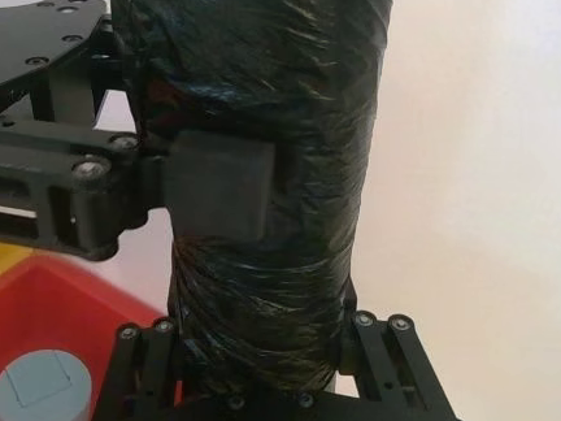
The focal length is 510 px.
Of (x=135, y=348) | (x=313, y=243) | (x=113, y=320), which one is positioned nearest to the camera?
(x=313, y=243)

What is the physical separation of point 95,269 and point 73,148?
0.928 ft

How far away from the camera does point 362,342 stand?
0.480 ft

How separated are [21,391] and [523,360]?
9.89 inches

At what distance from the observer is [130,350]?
0.459 feet

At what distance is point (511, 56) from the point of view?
8.02 inches

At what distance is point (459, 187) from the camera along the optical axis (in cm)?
23.6

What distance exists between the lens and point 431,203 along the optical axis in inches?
9.63

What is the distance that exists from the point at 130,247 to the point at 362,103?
27.3 cm

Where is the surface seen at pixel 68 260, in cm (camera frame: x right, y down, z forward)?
(-15.3, 3.6, 35.9)

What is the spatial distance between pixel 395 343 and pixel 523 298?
12.7 cm

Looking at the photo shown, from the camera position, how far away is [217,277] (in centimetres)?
12.1

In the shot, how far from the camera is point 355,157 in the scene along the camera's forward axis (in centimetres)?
10.7

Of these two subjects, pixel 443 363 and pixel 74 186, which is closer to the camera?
pixel 74 186

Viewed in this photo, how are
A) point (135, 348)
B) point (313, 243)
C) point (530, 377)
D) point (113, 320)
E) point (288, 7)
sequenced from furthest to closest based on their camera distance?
point (113, 320) → point (530, 377) → point (135, 348) → point (313, 243) → point (288, 7)

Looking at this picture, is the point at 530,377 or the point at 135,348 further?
the point at 530,377

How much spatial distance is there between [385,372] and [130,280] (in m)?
0.251

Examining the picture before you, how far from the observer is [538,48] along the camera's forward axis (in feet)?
0.652

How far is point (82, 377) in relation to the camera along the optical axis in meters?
0.275

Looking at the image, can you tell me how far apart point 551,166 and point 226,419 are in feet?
0.572

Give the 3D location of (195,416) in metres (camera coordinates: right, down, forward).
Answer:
(-0.018, 0.044, 0.111)

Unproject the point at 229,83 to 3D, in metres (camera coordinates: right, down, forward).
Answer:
(-0.009, -0.022, 0.089)

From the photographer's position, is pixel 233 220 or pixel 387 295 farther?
pixel 387 295
